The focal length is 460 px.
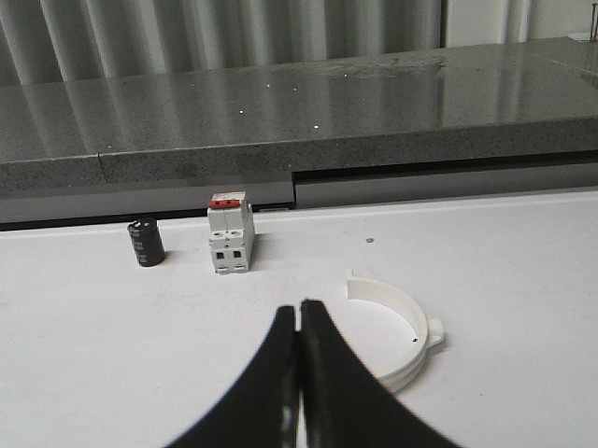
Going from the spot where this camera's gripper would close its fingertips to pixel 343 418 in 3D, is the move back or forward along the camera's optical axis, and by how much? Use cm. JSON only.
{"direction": "back", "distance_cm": 5.0}

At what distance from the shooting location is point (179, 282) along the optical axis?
0.475m

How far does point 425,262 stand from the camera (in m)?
0.464

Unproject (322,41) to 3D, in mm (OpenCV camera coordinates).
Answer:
(58, -372, 1000)

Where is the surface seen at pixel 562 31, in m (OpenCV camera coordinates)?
(0.597, -0.407, 1.038)

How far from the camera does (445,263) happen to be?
1.506 ft

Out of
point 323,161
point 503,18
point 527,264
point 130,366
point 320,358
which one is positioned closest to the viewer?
point 320,358

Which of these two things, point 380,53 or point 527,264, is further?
point 380,53

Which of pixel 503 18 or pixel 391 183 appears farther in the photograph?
pixel 503 18

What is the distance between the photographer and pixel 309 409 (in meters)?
0.093

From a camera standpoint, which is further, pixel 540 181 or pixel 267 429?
pixel 540 181

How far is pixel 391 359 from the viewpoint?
353mm

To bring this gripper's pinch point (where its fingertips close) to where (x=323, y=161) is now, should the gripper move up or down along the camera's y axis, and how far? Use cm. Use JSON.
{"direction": "up", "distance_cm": 9.4}

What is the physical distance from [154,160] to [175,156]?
0.026 m

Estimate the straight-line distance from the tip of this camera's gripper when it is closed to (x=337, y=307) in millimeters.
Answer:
305

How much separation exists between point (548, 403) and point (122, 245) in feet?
1.505

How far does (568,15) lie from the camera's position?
1023mm

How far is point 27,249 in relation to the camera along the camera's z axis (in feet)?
1.883

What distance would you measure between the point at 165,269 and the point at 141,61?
735mm

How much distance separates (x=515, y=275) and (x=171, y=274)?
341 mm

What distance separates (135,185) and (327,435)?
567 mm

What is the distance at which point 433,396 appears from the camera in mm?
319

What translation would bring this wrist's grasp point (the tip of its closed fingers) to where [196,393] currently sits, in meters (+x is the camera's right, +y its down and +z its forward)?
(-0.076, 0.101, 0.226)

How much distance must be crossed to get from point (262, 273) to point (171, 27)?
29.95 inches

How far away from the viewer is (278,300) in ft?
1.418

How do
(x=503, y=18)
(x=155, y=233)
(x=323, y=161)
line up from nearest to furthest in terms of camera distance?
(x=155, y=233) → (x=323, y=161) → (x=503, y=18)

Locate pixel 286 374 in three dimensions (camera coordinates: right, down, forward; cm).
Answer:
(-0.2, 2.9, 8.1)
